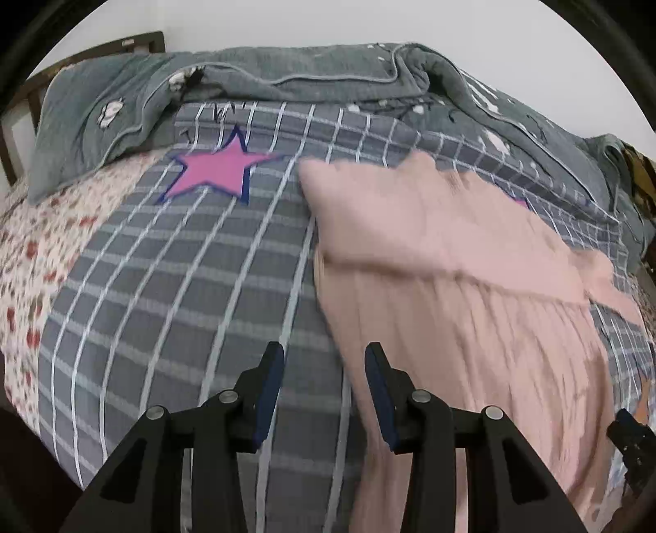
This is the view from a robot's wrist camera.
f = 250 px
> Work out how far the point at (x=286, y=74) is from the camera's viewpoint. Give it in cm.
30.5 cm
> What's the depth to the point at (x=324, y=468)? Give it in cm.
11.6 cm
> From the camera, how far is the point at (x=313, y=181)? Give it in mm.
223 mm
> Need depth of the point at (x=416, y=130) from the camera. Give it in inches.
12.8 in
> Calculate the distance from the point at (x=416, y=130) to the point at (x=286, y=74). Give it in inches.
9.2 in
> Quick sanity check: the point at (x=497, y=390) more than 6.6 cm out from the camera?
Yes
